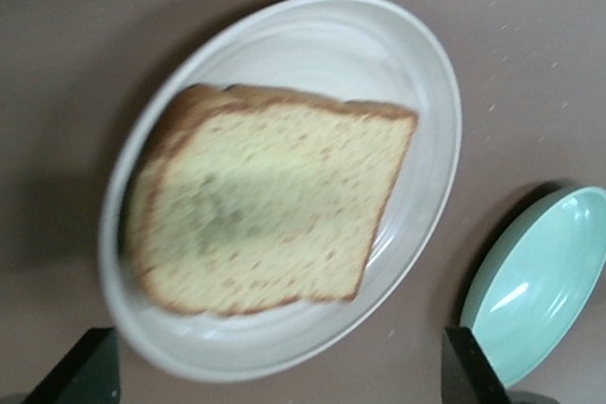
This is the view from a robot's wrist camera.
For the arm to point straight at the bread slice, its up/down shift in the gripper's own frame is 0.03 m up.
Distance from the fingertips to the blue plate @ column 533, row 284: 0.41 m.
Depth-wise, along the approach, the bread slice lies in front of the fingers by 0.10 m.
